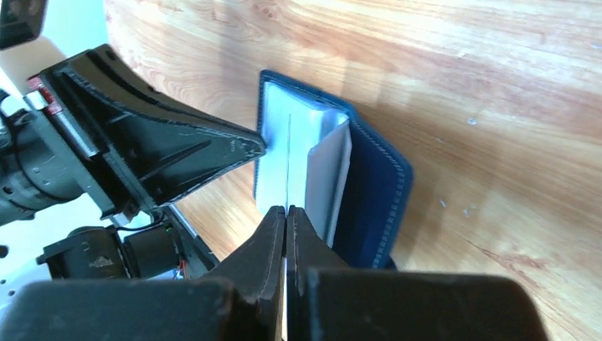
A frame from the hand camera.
Operator: What is the range offset of pixel (159, 71) behind pixel (394, 33)? I need it in inches. Reply in plain English.
Robot: Looks like 9.3 in.
Operator: How far is pixel (263, 230) located from pixel (394, 33)? I need it in inches. Reply in plain English.
Robot: Estimated: 4.4 in.
Operator: Give an estimate of the distance between pixel (159, 71) and pixel (185, 65). I need it in inches. Reply in plain English.
Robot: They're about 2.9 in apart.
Operator: Distance, pixel (285, 246) to pixel (367, 18)? I need it in inches. Reply in plain English.
Robot: Close to 4.9 in.
Operator: Give me the range from the camera to pixel (263, 230). I need it in inches. Reply in plain English.
Robot: Close to 4.3 in.
Operator: Compute the depth of pixel (185, 65) in camera coordinates. I need it in inches. Reply in plain English.
Robot: Approximately 13.6 in.
Operator: I need to know if pixel (285, 246) is closer than 1.9 in to the camera. Reply YES or NO.
Robot: NO
Operator: how far away is pixel (367, 18) from the camera in this shot
I need it in inches. Reply in plain English.
Robot: Somewhere near 6.9 in.
